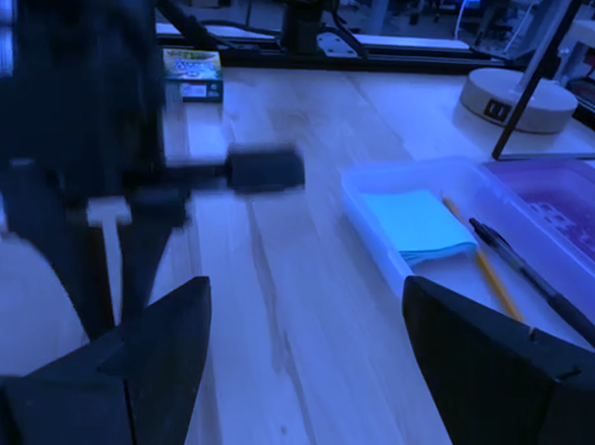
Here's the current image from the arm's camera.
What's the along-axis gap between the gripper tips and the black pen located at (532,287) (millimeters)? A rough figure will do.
168 millimeters
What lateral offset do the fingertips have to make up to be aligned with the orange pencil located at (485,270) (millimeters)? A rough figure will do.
152 millimeters right
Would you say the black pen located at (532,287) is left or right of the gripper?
right
